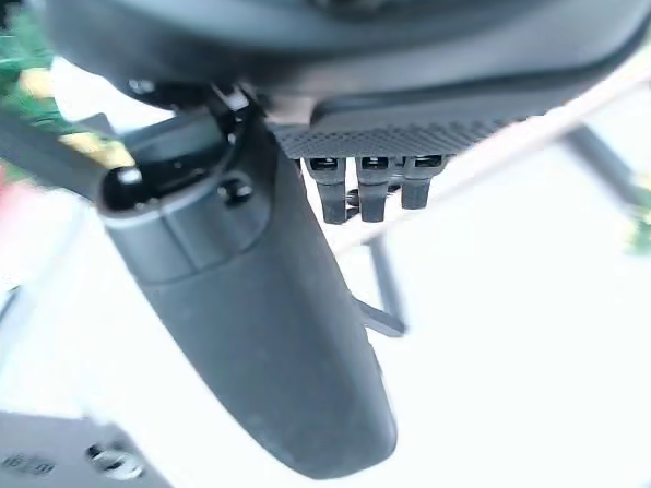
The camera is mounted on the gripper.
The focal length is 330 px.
Comparing the spot at [612, 27] and the spot at [245, 394], the more distant object is the spot at [245, 394].
The image puts the spot at [406, 295] at a depth of 25.7 inches.
In this photo, of the spot at [417, 369] and the spot at [302, 369], the one closer to the camera is the spot at [302, 369].
The spot at [524, 264] is at a depth of 21.0 inches.
The spot at [447, 368] lies at roughly 21.4 inches from the camera.
